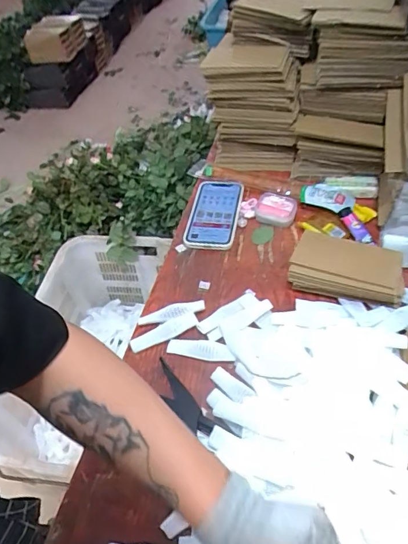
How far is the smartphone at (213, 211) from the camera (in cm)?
72.5
